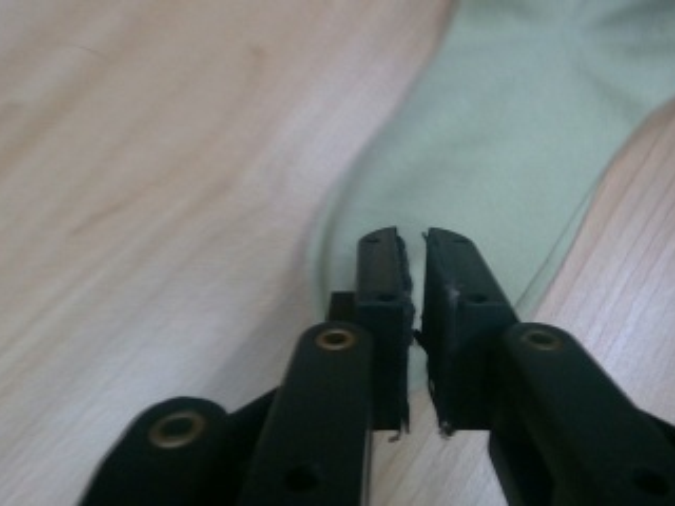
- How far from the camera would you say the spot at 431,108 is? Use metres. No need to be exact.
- 0.17 metres
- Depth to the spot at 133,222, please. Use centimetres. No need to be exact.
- 17 centimetres
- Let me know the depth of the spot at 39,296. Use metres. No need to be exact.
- 0.16 metres
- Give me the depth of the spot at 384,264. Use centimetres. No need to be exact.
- 9 centimetres
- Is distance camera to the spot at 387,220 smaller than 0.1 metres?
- nope
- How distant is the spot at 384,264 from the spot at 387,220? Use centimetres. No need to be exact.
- 6 centimetres
